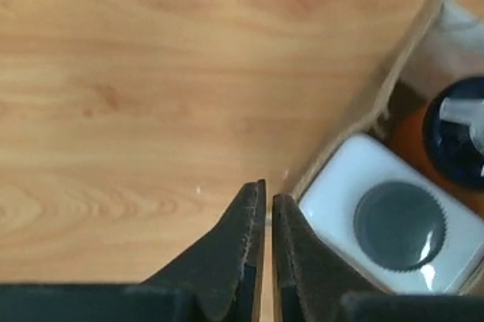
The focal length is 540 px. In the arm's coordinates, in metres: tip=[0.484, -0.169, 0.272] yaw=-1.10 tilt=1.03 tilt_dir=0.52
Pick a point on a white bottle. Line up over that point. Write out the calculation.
White bottle: pixel (400, 228)
Going straight down, the gripper lands at: (294, 211)
Gap right in the picture ≈ 0.047 m
Gap up in the picture ≈ -0.007 m
Picture right, in the arm's axes = (cos(yaw), sin(yaw)) = (cos(-1.10), sin(-1.10)) = (0.454, -0.891)
Picture up, in the arm's axes = (-sin(yaw), cos(yaw)) = (0.891, 0.454)
Move = gap right · picture right + gap up · picture up = 0.047 · (0.454, -0.891) + (-0.007) · (0.891, 0.454) = (0.015, -0.045) m
New position = tip + move = (0.484, -0.169) + (0.015, -0.045) = (0.499, -0.214) m
Length of the move = √(0.015² + (-0.045)²) = 0.047 m
Lined up already (within 0.02 m)? 0.047 ≥ 0.02, so no
